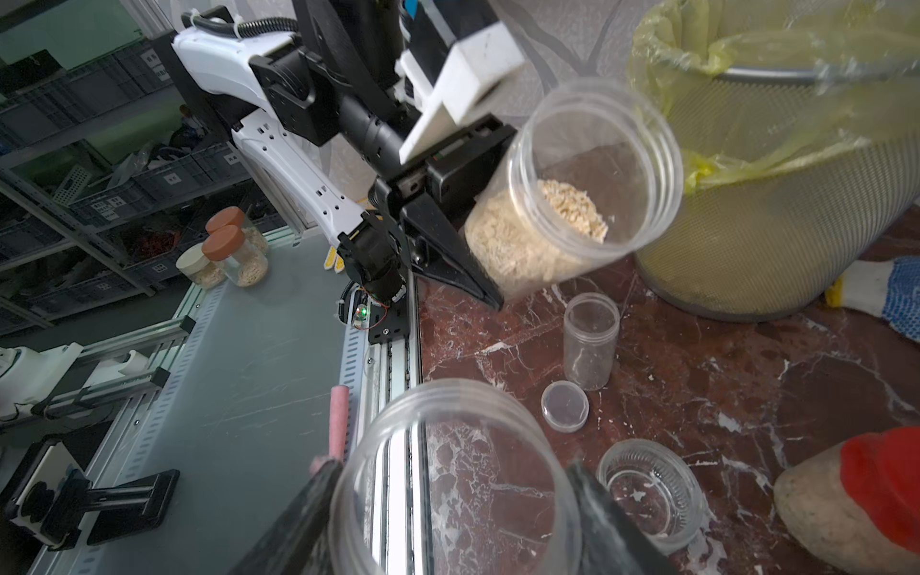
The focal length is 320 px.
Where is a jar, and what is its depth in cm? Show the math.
Position in the image: (228, 248)
Edge pixels: (223, 270), (250, 243)
Apparent size = sqrt((250 - 223)**2 + (270 - 243)**2) = 38 px
Real size ~ 7.9 cm
Depth = focal length * real size / apparent size = 320 * 7.9 / 38 = 66.5 cm
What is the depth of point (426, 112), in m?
0.169
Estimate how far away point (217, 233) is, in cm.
70.1
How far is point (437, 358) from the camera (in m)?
0.494
